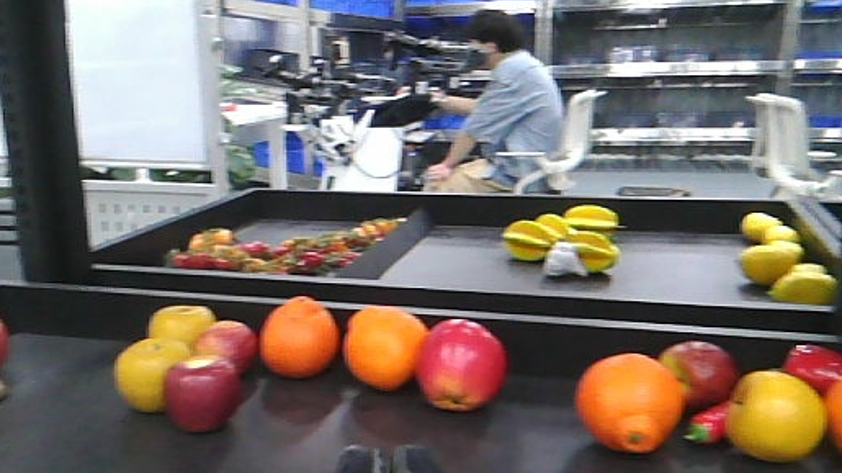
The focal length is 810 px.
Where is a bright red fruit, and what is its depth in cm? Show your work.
Pixel: (463, 362)
Opposite edges: (453, 409), (471, 321)
Apparent size = √((471 - 453)² + (409 - 321)²) = 90 px
Physical size ≈ 9.5 cm
Distance from the camera = focal length · physical size / apparent size = 810 · 9.5 / 90 = 85.5 cm
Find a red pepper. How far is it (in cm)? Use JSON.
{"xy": [816, 364], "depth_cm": 80.8}
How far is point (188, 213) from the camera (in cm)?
160.7
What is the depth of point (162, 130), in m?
1.769
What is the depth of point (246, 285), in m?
1.139
